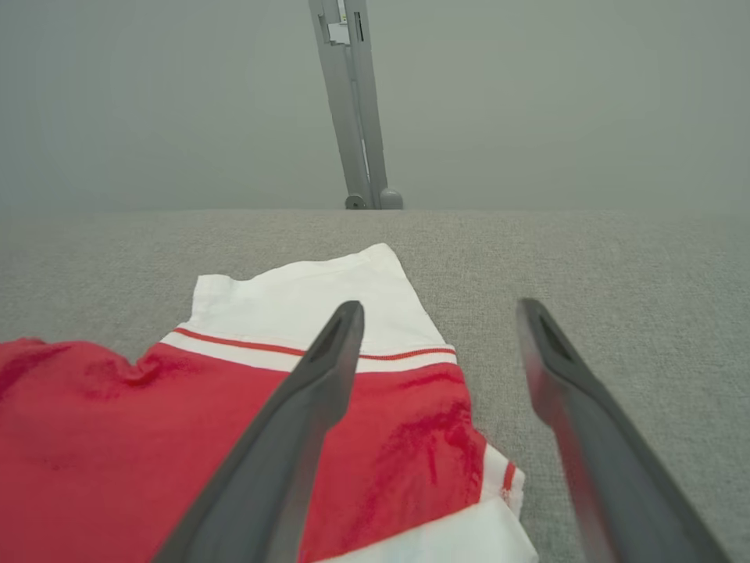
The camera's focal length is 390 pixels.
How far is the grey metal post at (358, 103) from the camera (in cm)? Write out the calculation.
Actual size ≈ 7.1 cm
Opposite edges: (329, 109), (376, 100)
Apparent size = √((376 - 329)² + (109 - 100)²) = 48 px
Depth = focal length × actual size / apparent size = 390 × 7.1 / 48 = 57.7 cm
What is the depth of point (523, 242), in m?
0.300
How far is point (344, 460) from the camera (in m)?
0.162
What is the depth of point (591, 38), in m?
0.475
